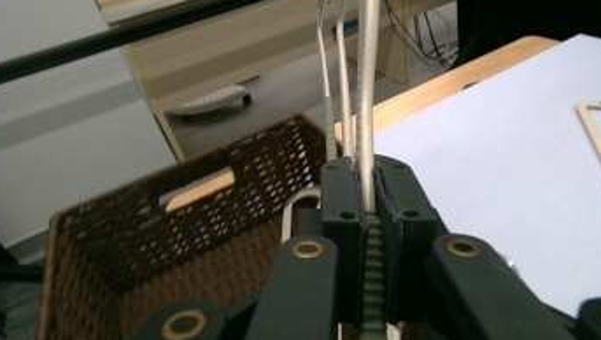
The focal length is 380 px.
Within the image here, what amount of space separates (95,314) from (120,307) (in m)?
0.07

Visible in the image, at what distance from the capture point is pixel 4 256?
1.20 m

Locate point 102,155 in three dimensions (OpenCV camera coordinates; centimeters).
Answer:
(-70.3, -5.3, 139.2)

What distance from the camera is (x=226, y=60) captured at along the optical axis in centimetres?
147.5

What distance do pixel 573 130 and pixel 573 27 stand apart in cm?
93.0

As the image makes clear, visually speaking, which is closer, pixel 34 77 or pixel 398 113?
pixel 398 113

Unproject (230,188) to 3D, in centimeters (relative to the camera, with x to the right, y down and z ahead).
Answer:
(-7.7, 2.0, 42.8)

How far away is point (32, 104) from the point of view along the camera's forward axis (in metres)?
1.23

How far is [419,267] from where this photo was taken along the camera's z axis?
3.09 inches

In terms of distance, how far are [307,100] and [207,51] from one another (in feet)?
2.12

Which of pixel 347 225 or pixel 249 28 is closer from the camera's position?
pixel 347 225

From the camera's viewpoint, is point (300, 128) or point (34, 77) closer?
point (300, 128)

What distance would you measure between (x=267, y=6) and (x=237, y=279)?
127.1 centimetres

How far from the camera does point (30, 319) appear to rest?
124.8 centimetres

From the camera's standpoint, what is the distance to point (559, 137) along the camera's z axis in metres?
0.47

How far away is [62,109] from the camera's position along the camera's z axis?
1.27 meters

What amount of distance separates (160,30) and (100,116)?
0.47 m

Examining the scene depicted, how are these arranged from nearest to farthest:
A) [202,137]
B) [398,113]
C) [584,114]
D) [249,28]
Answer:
[584,114] < [398,113] < [249,28] < [202,137]

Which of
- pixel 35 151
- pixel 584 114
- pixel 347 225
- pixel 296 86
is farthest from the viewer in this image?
pixel 296 86

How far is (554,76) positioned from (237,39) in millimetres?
1134

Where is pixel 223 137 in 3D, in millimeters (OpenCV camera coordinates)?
(-362, -154, 1827)

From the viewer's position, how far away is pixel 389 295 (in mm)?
81

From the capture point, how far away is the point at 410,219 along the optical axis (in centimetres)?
7.7
